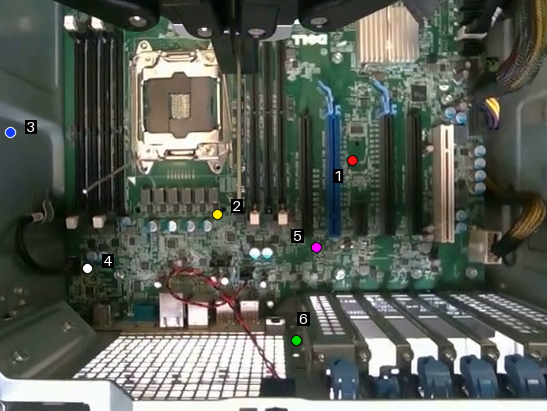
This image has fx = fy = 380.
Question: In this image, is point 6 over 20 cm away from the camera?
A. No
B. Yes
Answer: B.

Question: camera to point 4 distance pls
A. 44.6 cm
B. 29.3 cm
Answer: B.

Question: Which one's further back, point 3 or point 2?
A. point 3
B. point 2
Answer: B.

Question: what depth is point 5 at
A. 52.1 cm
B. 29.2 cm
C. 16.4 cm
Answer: B.

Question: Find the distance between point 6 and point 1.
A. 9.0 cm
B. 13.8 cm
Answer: B.

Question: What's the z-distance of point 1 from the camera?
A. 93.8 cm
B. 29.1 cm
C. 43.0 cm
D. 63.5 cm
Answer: B.

